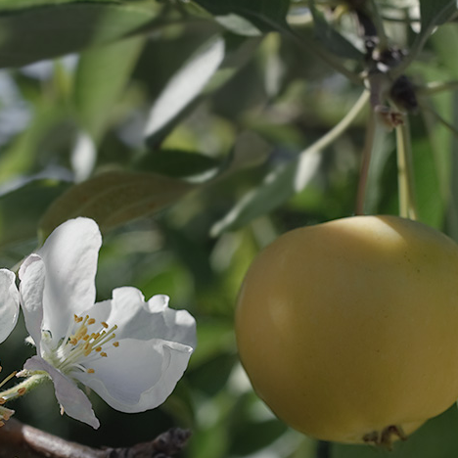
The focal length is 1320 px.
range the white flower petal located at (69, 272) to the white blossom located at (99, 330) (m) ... 0.018
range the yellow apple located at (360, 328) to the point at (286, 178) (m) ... 0.101
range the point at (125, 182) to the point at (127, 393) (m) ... 0.078
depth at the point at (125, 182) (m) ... 0.318
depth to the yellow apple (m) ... 0.270
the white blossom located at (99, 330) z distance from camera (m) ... 0.273
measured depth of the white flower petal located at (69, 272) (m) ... 0.260
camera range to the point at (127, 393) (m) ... 0.257
